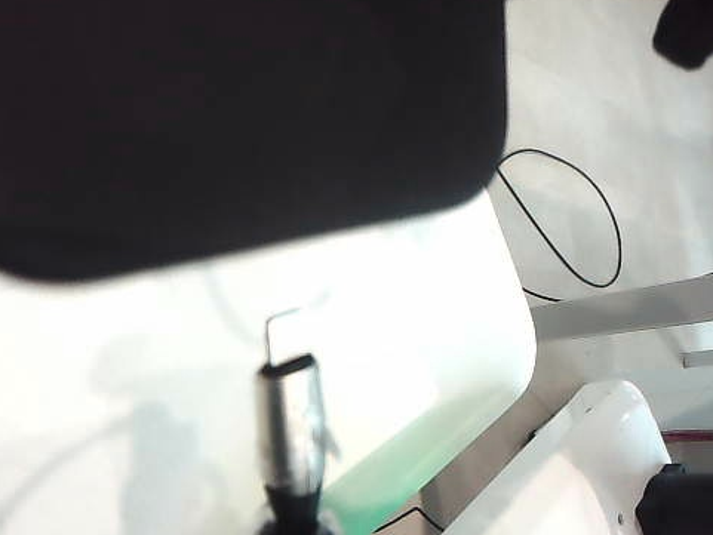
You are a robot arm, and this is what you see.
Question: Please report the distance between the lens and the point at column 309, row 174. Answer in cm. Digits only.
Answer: 8.7

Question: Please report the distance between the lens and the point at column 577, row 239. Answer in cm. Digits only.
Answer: 185.3

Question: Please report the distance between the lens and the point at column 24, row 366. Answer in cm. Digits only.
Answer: 24.5

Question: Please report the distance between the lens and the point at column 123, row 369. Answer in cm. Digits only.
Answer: 27.1

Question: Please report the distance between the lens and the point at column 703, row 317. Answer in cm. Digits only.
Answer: 87.7

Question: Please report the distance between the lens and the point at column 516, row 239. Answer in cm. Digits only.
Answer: 165.8

